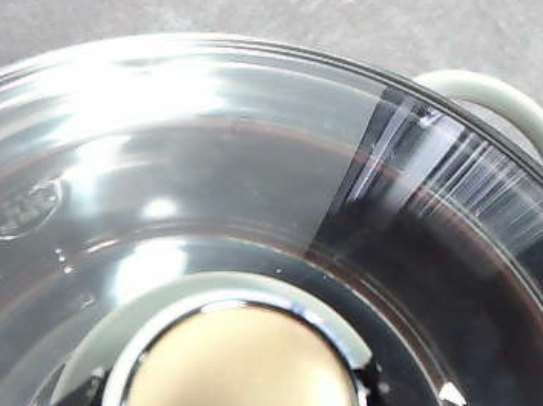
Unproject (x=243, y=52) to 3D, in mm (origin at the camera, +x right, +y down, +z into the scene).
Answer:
(-9, -45, 214)

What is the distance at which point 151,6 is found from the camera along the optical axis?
39.0cm

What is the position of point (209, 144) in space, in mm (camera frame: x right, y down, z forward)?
(-19, -18, 214)

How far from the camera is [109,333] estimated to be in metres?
0.135

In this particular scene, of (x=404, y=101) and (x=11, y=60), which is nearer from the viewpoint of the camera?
(x=404, y=101)

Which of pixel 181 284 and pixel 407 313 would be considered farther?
pixel 407 313

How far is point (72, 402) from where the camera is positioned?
111 millimetres

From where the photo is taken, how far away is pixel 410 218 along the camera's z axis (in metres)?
0.218

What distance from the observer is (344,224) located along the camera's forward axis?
22.3 centimetres

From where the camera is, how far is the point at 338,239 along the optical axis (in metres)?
0.224

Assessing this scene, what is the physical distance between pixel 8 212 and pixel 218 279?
8.6cm

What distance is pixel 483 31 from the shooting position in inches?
16.47

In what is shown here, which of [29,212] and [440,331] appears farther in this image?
[440,331]

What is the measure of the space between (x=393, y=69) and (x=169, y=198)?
218mm

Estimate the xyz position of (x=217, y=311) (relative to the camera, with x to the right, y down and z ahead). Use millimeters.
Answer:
(-9, 18, 111)

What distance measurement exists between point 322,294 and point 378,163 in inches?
1.83

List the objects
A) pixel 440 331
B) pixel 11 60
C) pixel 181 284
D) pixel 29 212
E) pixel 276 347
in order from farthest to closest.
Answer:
pixel 11 60
pixel 440 331
pixel 29 212
pixel 181 284
pixel 276 347

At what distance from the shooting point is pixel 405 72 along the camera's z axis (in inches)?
15.60

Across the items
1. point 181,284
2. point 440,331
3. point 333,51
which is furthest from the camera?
point 333,51

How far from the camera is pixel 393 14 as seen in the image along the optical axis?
414 mm

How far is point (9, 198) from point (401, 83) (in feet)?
0.394

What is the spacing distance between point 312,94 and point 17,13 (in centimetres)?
22.8

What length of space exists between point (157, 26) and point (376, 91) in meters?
0.203
